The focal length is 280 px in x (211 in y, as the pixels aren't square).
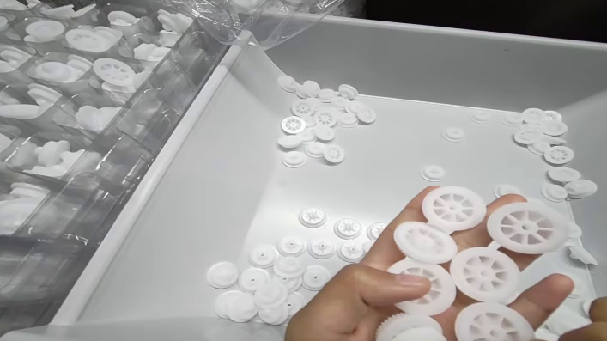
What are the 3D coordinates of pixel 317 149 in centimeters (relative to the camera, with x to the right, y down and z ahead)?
(1.6, -3.0, 31.5)

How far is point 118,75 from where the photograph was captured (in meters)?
0.239

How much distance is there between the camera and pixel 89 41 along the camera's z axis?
0.256 meters

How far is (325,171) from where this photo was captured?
0.998ft

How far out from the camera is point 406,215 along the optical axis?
0.439 ft

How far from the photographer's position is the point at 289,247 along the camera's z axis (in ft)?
0.802

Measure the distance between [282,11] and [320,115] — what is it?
144 millimetres

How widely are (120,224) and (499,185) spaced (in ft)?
1.159

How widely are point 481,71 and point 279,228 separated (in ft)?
1.055

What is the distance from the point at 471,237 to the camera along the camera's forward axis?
11.9cm

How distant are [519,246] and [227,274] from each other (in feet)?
0.682

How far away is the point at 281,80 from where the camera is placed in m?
0.362

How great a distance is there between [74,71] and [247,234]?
226mm

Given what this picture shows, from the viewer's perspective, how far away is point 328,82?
373 mm

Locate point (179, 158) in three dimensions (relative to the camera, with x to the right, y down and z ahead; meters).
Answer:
(-0.099, -0.011, 0.229)

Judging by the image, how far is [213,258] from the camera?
0.745 feet

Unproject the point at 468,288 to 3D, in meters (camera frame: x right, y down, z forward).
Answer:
(0.066, 0.063, 0.101)
